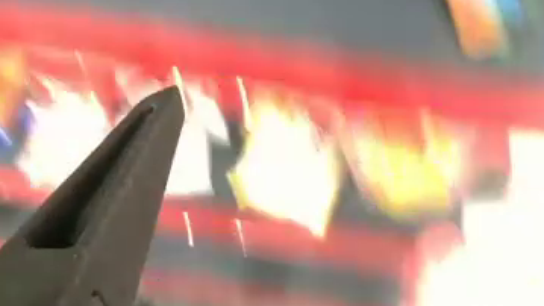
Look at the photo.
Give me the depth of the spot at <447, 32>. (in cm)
I'd estimate 30.7 cm.
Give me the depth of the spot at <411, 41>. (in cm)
I'd estimate 30.5 cm.
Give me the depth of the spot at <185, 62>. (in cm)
I'd estimate 33.1 cm.
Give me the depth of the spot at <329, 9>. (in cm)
I'd estimate 31.8 cm.
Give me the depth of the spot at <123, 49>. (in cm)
I'd estimate 33.3 cm.
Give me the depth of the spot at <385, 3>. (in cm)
I'd estimate 31.9 cm.
